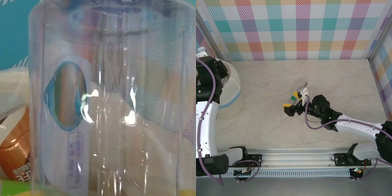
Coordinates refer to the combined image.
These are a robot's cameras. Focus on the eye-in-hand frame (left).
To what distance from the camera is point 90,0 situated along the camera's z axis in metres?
0.064

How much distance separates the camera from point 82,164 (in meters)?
0.062

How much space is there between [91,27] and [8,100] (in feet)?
0.780

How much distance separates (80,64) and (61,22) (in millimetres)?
14

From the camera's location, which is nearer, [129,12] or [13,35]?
[129,12]

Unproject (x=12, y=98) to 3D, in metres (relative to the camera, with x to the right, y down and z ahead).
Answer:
(-0.097, 0.001, 0.277)

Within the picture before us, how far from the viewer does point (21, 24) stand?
332 millimetres

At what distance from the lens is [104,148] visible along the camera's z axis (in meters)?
0.061

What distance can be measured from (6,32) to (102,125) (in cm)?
29.4

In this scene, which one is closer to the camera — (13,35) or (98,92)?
(98,92)

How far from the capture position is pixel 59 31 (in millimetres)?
65

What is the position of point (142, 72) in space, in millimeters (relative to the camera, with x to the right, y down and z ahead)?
(12, -7, 63)

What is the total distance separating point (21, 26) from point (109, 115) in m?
0.310

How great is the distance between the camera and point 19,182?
0.210m

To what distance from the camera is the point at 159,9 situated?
0.210ft

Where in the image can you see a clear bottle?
[116,118]

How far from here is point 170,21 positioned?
6.5 centimetres

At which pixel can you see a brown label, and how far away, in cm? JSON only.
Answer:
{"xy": [10, 144], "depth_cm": 25.2}
